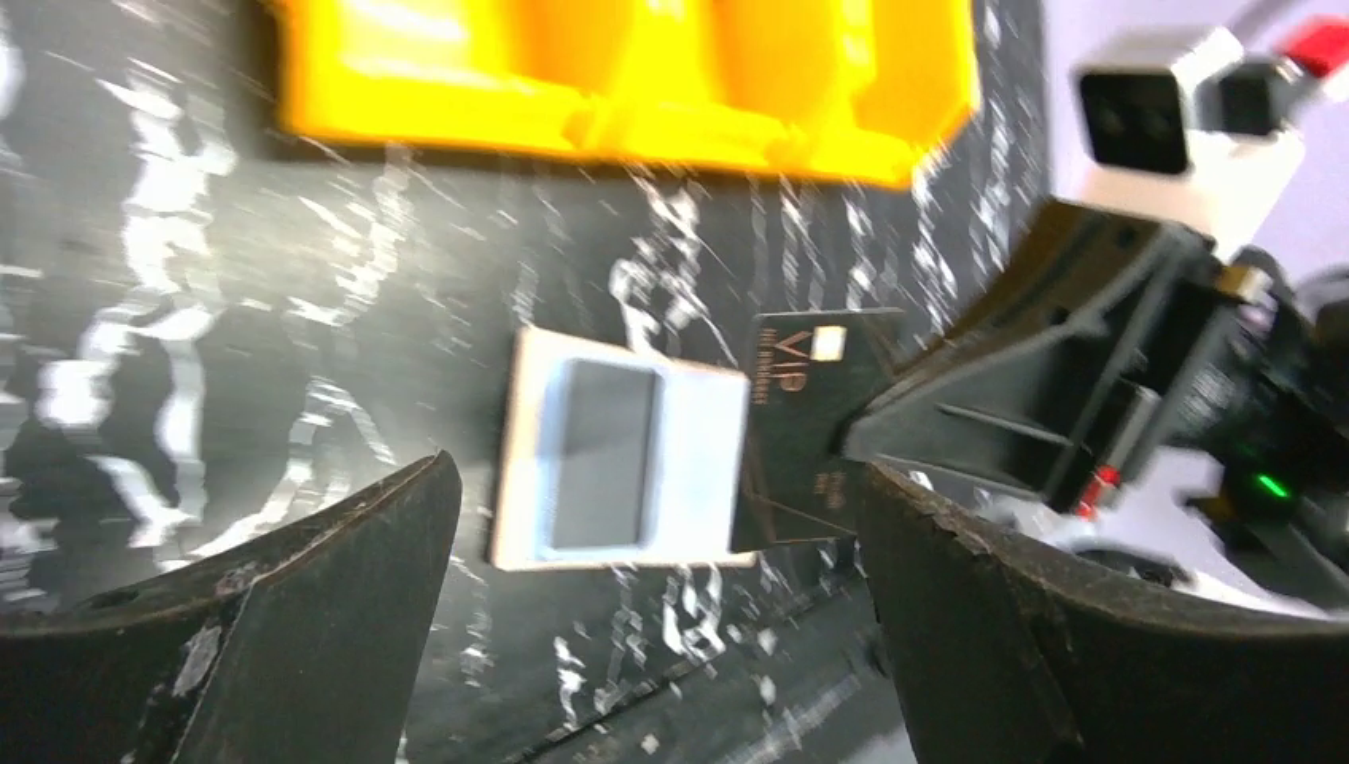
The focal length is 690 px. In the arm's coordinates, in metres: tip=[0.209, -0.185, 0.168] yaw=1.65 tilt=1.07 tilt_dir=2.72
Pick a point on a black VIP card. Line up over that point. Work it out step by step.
Black VIP card: pixel (826, 354)
Spot straight below the gripper: (390, 431)
Offset right in the image ~ 0.084 m
Offset up in the image ~ 0.028 m
Image right, in the arm's axes = (cos(yaw), sin(yaw)) = (cos(1.65), sin(1.65)) = (-0.079, 0.997)
Image up, in the arm's axes = (-sin(yaw), cos(yaw)) = (-0.997, -0.079)
Move = offset right * image right + offset up * image up = 0.084 * (-0.079, 0.997) + 0.028 * (-0.997, -0.079) = (-0.035, 0.082) m
New position = tip + move = (0.209, -0.185) + (-0.035, 0.082) = (0.174, -0.103) m
Distance to move = sqrt((-0.035)**2 + 0.082**2) = 0.089 m
Already lined up (within 0.02 m)? 0.089 >= 0.02, so no
